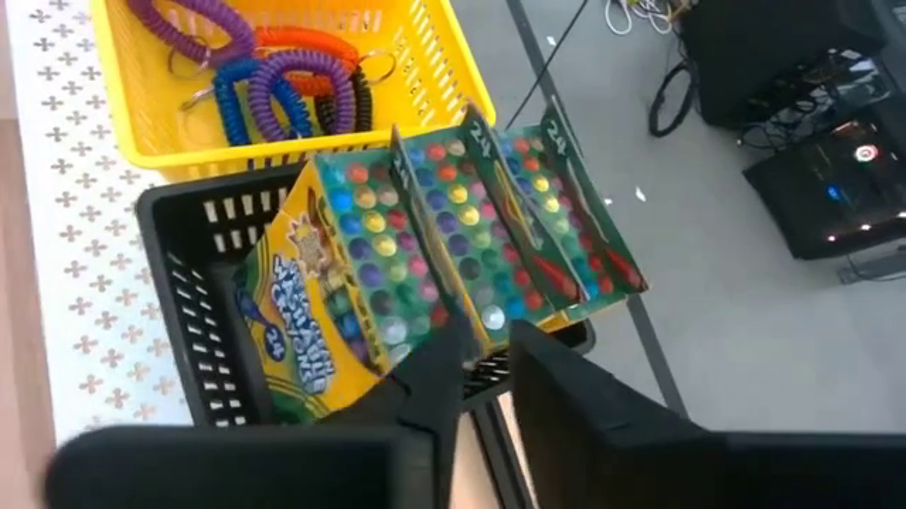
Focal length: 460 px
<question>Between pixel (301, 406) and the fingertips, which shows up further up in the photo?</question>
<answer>The fingertips</answer>
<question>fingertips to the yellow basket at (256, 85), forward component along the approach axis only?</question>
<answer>Around 117 millimetres</answer>
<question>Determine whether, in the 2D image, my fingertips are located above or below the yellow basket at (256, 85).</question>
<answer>Below</answer>
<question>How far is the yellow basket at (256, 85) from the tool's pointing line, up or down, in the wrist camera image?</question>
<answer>57 millimetres up</answer>
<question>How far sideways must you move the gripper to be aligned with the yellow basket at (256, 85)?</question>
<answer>95 millimetres left</answer>
